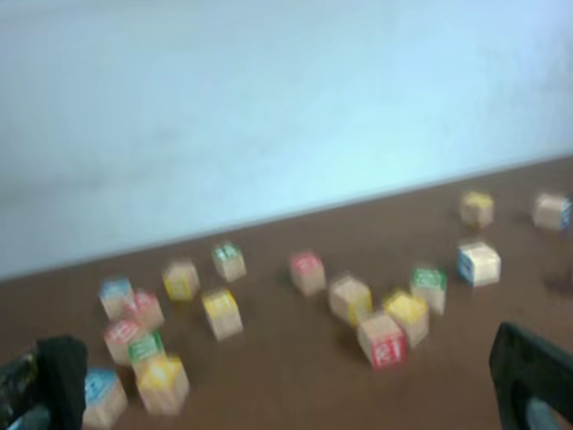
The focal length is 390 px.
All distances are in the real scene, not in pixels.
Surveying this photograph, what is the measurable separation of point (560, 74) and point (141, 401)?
2.594ft

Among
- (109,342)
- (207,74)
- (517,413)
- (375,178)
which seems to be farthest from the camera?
(375,178)

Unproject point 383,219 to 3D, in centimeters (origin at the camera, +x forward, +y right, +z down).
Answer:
(60.5, 15.0, 0.7)

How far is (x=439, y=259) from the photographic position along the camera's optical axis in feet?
1.594

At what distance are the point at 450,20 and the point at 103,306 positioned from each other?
2.121 feet

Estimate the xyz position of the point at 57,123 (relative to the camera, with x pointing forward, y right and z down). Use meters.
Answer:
(0.534, -0.322, -0.128)

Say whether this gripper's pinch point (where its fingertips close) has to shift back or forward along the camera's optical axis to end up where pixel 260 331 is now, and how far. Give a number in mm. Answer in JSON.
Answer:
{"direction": "forward", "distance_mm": 316}

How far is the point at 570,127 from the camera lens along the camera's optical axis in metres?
0.712

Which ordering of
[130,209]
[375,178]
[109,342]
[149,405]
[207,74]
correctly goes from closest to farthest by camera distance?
1. [149,405]
2. [109,342]
3. [207,74]
4. [130,209]
5. [375,178]

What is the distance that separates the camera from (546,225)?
0.515 meters

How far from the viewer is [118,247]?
2.049 ft

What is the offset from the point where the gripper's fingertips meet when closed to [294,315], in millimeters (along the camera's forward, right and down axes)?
(331, 12, 77)

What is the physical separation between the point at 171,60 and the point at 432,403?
1.671ft

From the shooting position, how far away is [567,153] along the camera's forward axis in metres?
0.734

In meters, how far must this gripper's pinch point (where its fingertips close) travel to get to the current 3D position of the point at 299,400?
0.263

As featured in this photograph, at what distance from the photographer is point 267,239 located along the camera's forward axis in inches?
23.62

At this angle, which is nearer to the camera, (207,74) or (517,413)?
(517,413)

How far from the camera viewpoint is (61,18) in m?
0.489

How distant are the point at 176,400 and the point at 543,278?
0.397m

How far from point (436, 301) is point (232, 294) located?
23.5cm

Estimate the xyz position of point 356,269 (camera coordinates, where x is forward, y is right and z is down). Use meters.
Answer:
(0.492, 0.088, 0.069)

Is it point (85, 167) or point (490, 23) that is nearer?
point (85, 167)

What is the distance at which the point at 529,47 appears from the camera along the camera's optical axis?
24.98 inches

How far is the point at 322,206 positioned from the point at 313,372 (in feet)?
1.170

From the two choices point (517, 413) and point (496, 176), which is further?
point (496, 176)

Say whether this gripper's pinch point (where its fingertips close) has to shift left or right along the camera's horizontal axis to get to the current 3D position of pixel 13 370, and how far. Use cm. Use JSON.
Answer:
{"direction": "left", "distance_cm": 4.7}

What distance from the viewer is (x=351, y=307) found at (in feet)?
1.283
